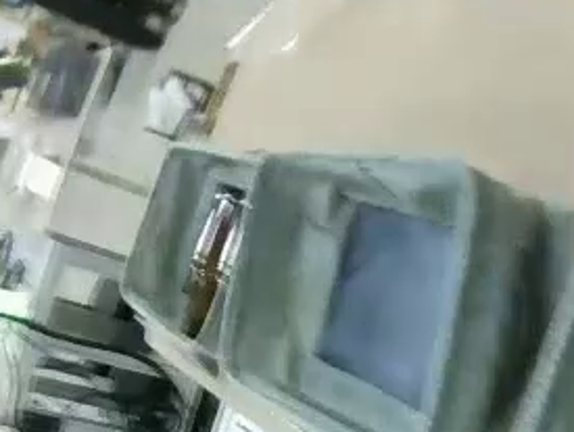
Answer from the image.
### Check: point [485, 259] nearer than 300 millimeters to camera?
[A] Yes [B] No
[B] No

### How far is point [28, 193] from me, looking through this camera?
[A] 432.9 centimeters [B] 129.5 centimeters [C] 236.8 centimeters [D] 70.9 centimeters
[C] 236.8 centimeters

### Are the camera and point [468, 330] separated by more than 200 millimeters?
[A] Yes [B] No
[A] Yes

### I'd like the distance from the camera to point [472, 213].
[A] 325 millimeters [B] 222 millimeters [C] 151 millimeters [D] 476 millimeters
[D] 476 millimeters

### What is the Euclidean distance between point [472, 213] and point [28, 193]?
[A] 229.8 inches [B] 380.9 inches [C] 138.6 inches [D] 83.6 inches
[D] 83.6 inches

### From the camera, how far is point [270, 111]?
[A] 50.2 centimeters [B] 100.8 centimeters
[B] 100.8 centimeters

